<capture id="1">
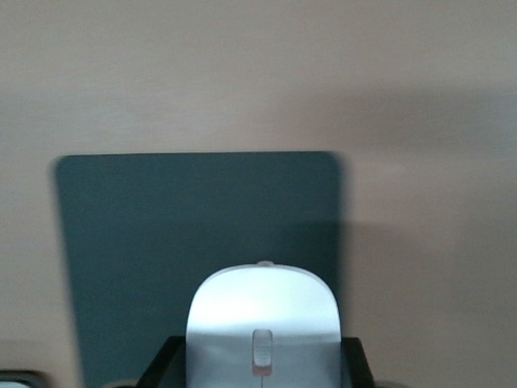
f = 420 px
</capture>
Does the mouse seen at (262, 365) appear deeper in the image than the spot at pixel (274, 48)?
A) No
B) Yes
A
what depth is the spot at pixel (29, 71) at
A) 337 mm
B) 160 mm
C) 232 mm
C
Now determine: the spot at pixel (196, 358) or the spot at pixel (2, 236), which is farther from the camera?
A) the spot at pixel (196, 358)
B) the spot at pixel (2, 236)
B
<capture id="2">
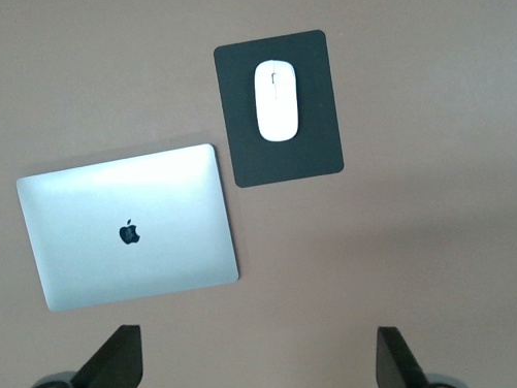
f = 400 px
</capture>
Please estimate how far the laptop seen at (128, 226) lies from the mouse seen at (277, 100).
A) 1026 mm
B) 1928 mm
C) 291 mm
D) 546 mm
C
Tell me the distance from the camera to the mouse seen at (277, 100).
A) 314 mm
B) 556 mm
B
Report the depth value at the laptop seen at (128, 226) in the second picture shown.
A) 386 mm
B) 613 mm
B
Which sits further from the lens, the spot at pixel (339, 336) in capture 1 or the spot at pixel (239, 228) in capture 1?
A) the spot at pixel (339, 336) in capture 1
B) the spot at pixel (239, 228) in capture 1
B
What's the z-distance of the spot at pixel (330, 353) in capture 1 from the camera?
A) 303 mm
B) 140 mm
B
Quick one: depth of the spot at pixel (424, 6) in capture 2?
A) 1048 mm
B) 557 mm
B
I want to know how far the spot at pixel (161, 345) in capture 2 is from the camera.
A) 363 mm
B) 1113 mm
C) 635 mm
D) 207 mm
C
